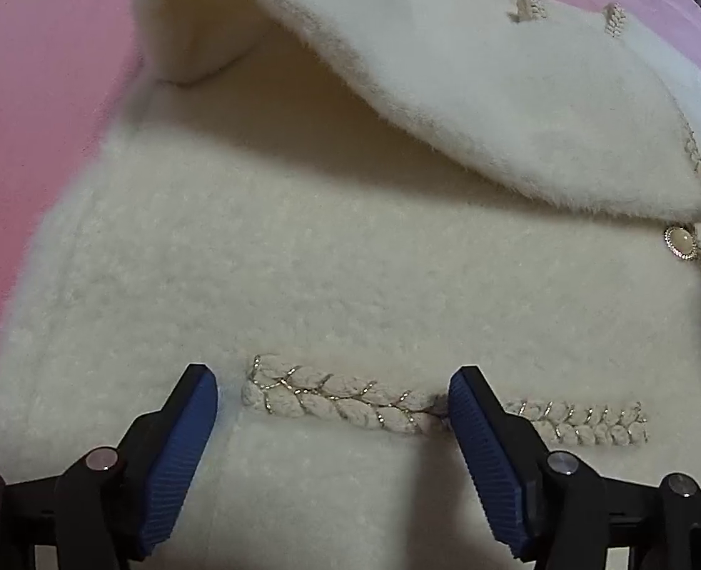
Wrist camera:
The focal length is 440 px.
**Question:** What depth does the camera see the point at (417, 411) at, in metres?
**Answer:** 0.118 metres

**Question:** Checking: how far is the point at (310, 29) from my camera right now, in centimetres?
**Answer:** 12.0 centimetres

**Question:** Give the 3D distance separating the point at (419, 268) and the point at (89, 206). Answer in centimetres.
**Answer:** 11.0 centimetres

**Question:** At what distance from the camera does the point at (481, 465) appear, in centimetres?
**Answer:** 8.9 centimetres

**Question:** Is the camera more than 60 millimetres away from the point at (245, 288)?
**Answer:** yes

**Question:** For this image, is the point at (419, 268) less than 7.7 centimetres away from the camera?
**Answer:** no

